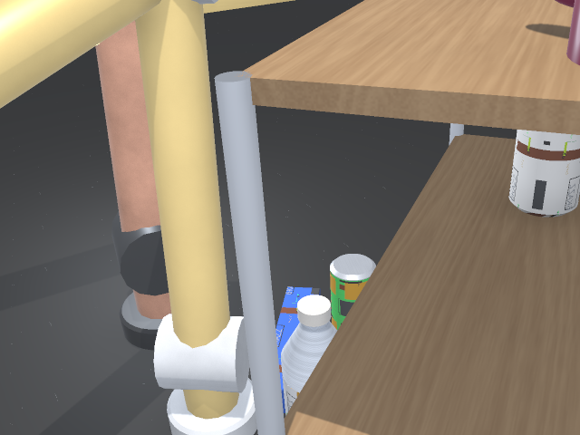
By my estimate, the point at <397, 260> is 53.2 centimeters from the camera.
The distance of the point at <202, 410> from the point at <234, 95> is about 46.5 centimeters.
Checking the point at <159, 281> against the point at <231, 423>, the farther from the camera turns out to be the point at <159, 281>.
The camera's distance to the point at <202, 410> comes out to 64.4 centimeters.
